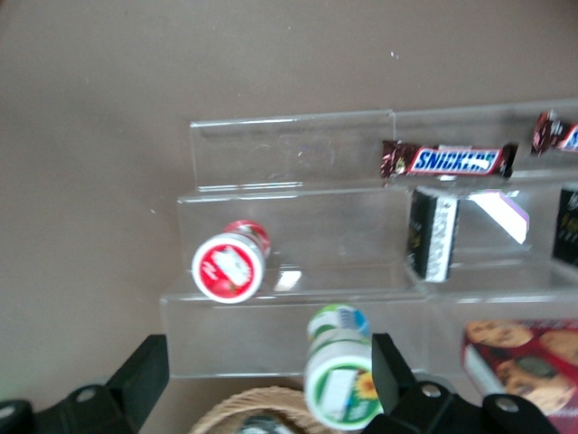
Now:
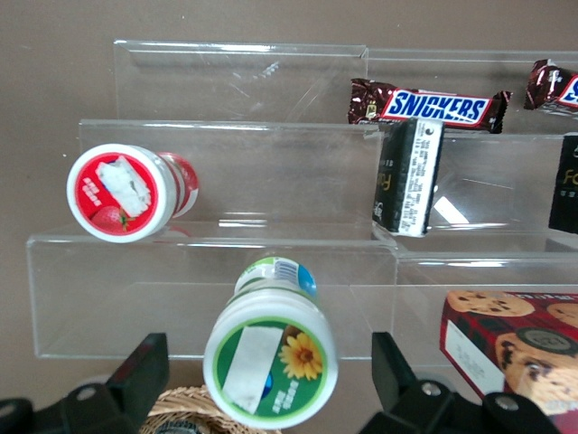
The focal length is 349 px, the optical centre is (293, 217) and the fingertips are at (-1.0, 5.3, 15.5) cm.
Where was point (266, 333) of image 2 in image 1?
[344, 373]
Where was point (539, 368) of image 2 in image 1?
[526, 388]
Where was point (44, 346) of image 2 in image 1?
[176, 370]
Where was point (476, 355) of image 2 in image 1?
[486, 374]
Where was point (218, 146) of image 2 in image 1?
[282, 211]
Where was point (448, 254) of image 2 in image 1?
[467, 293]
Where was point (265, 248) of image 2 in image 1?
[328, 297]
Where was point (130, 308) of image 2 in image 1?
[235, 342]
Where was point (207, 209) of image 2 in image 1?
[276, 259]
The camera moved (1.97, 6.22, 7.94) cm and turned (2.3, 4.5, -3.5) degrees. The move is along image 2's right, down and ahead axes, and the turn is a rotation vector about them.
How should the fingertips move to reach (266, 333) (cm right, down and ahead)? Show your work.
In image 1: (344, 373)
Lens distortion: small
Corrected for the turn = (344, 373) rotated by (-2.3, -4.5, 3.5) degrees = (307, 391)
Disparity in y = 391 - 333 = 58 px
Pixels from centre = 391 - 217 = 174 px
Depth = (focal length * move down - pixels from centre * move ahead) / disparity = (349 * 6.22 - 174 * 7.94) / 58 = (2170.78 - 1381.56) / 58 = 789.22 / 58 = 13.6 cm
Right of the camera = (x - centre x) * depth / focal length = (266 - 293) * 13.6 / 349 = -1.1 cm
Down from the camera = (y - centre y) * depth / focal length = (333 - 217) * 13.6 / 349 = 4.5 cm
From the fingertips = (right, down, depth) - fingertips = (-1.1, 4.5, 13.6) - (-1.0, 5.3, 15.5) = (-0.1, -0.8, -1.9) cm
If I closed now, would that point be between the fingertips? maybe
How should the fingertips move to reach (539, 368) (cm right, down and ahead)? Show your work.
In image 1: (526, 388)
Lens distortion: small
Corrected for the turn = (526, 388) rotated by (-2.3, -4.5, 3.5) degrees = (482, 410)
Disparity in x = 482 - 539 = -57 px
Pixels from centre = 482 - 293 = 189 px
Depth = (focal length * move right - pixels from centre * move ahead) / disparity = (349 * 1.97 - 189 * 7.94) / (-57) = (687.53 - 1500.66) / (-57) = -813.13 / (-57) = 14.3 cm
Right of the camera: about 10.3 cm
Down from the camera: about 6.2 cm
From the fingertips = (right, down, depth) - fingertips = (10.3, 6.2, 14.3) - (-1.0, 5.3, 15.5) = (11.3, 0.9, -1.2) cm
If I closed now, would that point be between the fingertips? no
